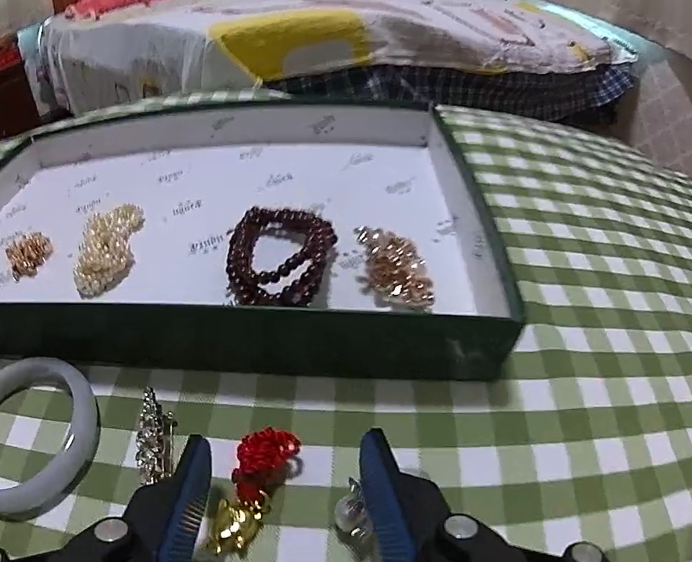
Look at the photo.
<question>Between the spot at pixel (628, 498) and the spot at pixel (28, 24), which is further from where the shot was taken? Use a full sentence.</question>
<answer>Ranking the spot at pixel (28, 24) and the spot at pixel (628, 498) by depth, the farther comes out as the spot at pixel (28, 24).</answer>
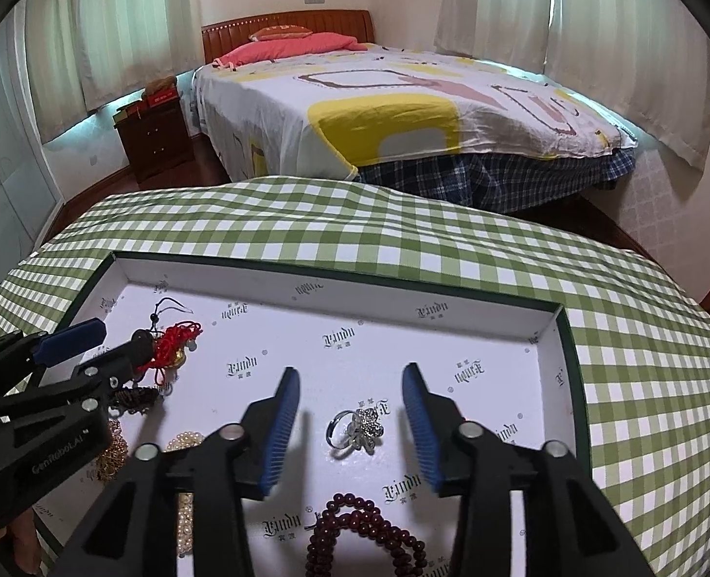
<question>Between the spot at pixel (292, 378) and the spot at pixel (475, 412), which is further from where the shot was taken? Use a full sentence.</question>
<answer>Ranking the spot at pixel (475, 412) and the spot at pixel (292, 378) by depth, the farther comes out as the spot at pixel (475, 412).</answer>
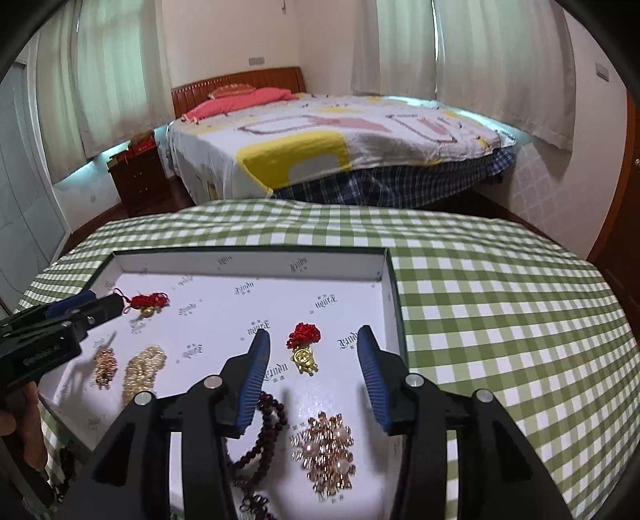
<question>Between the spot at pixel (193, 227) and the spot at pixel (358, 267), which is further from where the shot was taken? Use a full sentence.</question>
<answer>Ranking the spot at pixel (358, 267) and the spot at pixel (193, 227) by depth, the farther comes out as the spot at pixel (193, 227).</answer>
